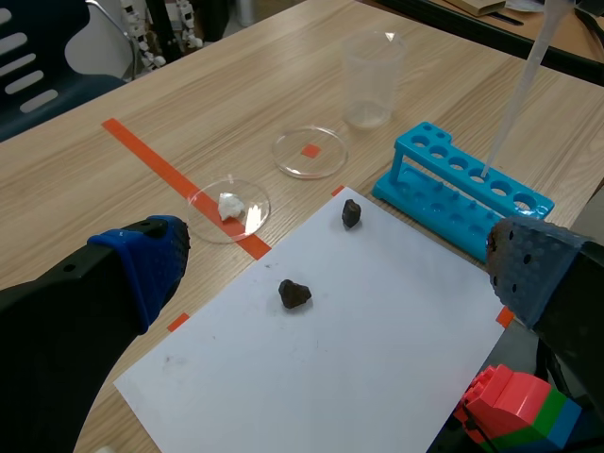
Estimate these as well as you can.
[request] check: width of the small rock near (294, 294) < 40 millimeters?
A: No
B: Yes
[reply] B
